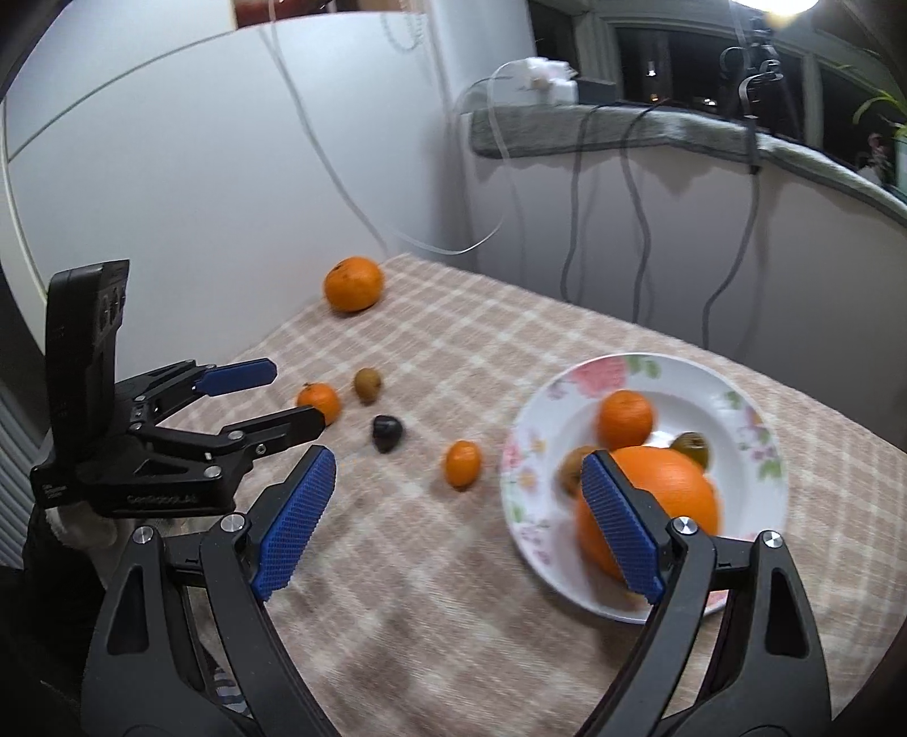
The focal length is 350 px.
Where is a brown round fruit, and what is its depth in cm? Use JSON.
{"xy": [367, 385], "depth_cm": 27.2}
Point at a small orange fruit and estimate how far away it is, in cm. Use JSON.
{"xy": [624, 413], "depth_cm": 18.3}
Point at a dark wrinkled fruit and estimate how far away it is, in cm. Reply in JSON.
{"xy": [385, 428], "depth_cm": 23.2}
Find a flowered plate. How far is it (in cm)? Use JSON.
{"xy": [691, 397], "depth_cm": 19.7}
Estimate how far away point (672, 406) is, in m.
0.202
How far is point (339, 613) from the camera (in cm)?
14.8
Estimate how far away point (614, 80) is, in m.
0.762
